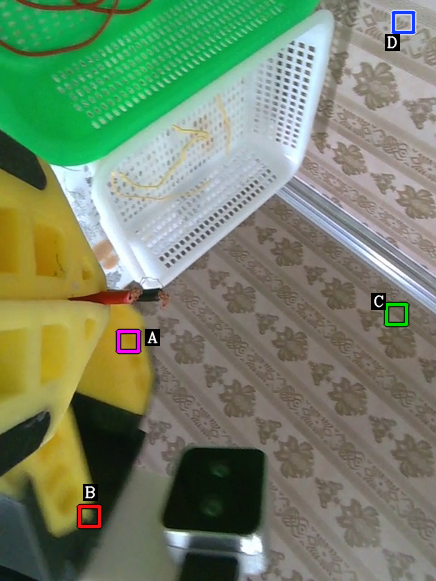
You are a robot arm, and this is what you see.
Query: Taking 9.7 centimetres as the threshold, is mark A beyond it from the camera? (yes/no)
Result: Yes.
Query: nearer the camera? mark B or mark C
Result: Mark B.
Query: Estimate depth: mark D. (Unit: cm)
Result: 40.0 centimetres.
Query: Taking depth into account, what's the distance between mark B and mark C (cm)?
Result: 66.7 centimetres.
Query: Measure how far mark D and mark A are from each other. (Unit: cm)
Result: 48.4 centimetres.
